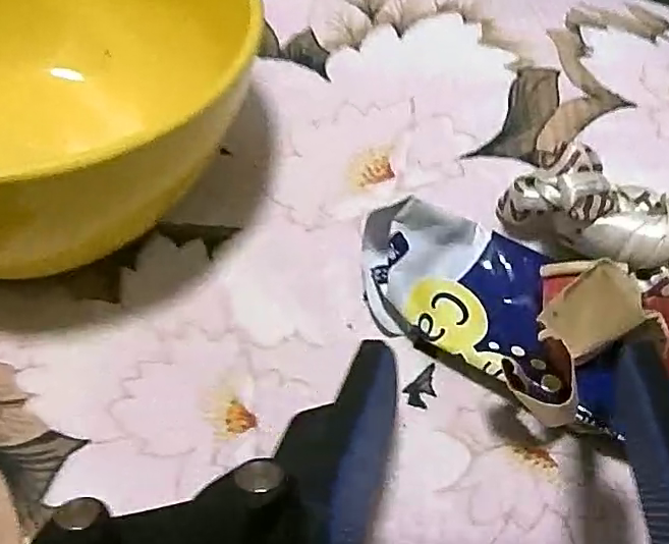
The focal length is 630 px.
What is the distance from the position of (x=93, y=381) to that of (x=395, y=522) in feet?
0.255

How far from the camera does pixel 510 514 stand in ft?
0.426

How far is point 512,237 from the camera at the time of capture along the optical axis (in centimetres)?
17.6

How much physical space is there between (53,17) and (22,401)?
0.444ft

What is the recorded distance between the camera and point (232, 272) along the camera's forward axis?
0.170 metres

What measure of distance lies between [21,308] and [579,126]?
0.591ft

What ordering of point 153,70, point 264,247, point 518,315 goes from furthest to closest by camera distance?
point 153,70 → point 264,247 → point 518,315

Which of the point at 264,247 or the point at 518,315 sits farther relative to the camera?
the point at 264,247

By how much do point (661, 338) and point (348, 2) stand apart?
17.0cm

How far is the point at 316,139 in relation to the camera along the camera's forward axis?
0.199 metres

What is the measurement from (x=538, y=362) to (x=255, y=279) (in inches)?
3.03

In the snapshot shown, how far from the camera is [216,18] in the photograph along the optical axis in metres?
0.182

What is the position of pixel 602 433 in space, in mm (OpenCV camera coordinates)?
(63, 41, 139)

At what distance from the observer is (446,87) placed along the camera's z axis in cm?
20.3

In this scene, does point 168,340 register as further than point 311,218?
No

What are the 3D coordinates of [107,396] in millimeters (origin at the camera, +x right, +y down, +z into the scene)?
(-56, 30, 143)

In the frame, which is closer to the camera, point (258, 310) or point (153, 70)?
point (258, 310)

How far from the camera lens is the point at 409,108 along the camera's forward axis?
20.1 cm

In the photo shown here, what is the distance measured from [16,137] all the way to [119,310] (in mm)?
80

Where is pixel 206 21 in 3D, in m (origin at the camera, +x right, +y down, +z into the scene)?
(-0.044, -0.077, 0.187)

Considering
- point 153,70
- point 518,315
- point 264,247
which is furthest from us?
point 153,70

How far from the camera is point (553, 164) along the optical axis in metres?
0.186

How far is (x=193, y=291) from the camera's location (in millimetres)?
166
